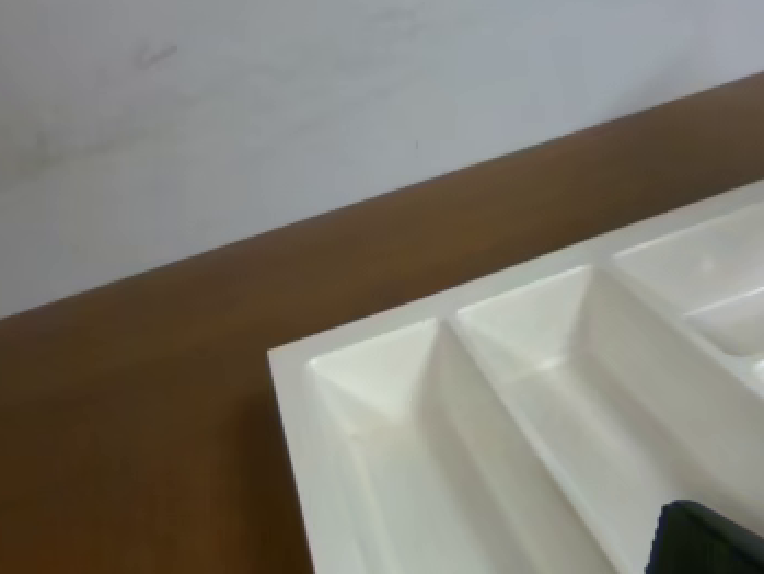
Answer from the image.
Please say if the tray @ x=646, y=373 is on the left or right of the tool.
Answer:
Right
How far forward, along the gripper's axis, is the tray from the tips of the jaws? Use inches. Roughly is fine.
Answer:
8 inches
